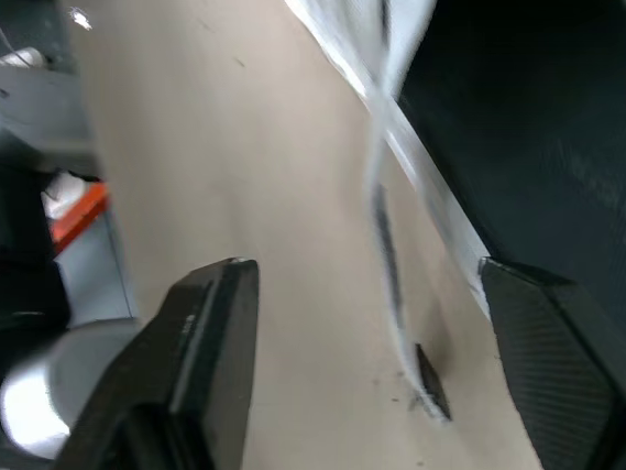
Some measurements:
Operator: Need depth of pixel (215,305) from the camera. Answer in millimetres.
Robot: About 69 mm.
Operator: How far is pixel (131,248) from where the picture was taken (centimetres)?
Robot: About 13.2 cm.
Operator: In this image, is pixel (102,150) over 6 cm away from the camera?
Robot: Yes.
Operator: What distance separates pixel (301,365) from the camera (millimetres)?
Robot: About 116 mm.
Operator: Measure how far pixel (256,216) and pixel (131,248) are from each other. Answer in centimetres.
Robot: About 4.0 cm.
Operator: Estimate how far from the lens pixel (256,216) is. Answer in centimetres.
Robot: About 13.0 cm.
